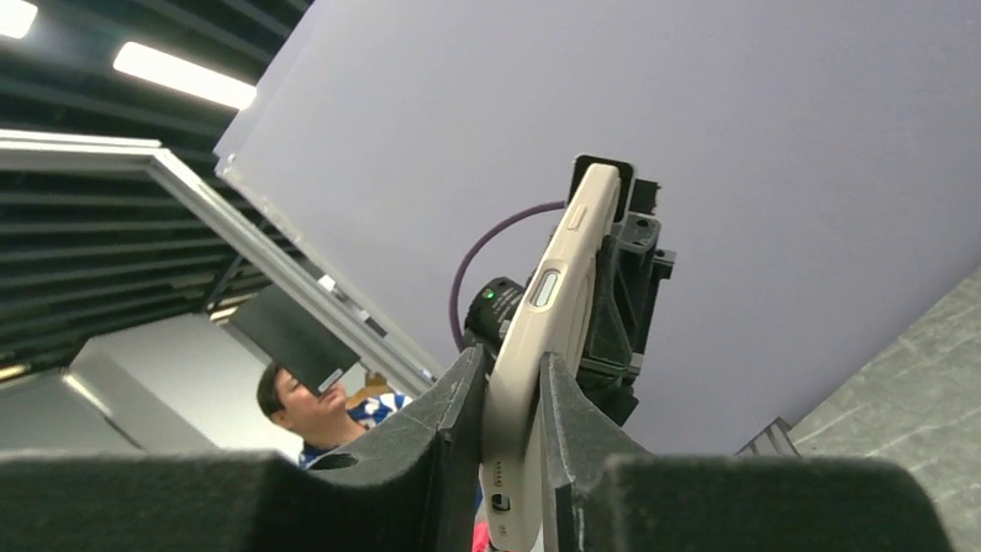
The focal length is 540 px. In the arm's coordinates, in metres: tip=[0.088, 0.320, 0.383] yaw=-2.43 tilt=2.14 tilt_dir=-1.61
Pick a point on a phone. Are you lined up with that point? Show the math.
Phone: pixel (550, 320)
Where the gripper would land, going straight down: below the image
Gap right in the image ≈ 0.016 m
Gap up in the image ≈ 0.000 m
Image right, in the arm's axes = (cos(yaw), sin(yaw)) = (cos(-2.43), sin(-2.43)) = (-0.757, -0.653)
Image up, in the arm's axes = (-sin(yaw), cos(yaw)) = (0.653, -0.757)
Move = gap right × image right + gap up × image up = 0.016 × (-0.757, -0.653) + 0.000 × (0.653, -0.757) = (-0.012, -0.010) m
Target = tip + move = (0.088, 0.320) + (-0.012, -0.010) = (0.076, 0.310) m
Length of the move = √((-0.012)² + (-0.010)²) = 0.016 m
Lined up (within 0.02 m)? 0.016 < 0.02, so yes
